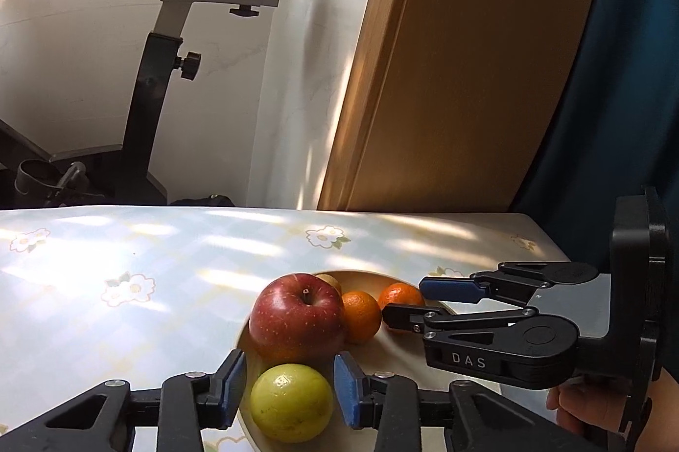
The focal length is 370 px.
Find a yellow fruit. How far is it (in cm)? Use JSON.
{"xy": [291, 399], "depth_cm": 18.9}
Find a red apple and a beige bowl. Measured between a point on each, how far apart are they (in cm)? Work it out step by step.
Red apple: at (296, 320), depth ~ 21.2 cm
Beige bowl: at (391, 352), depth ~ 27.3 cm
Offset in the image plane ~ 8.3 cm
Depth offset = 27.3 - 21.2 = 6.1 cm
Total distance = sqrt(offset in the image plane**2 + depth offset**2) = sqrt(8.3**2 + 6.1**2) = 10.3 cm
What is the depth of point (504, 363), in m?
0.15
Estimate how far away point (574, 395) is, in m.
0.16
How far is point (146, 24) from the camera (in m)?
0.68
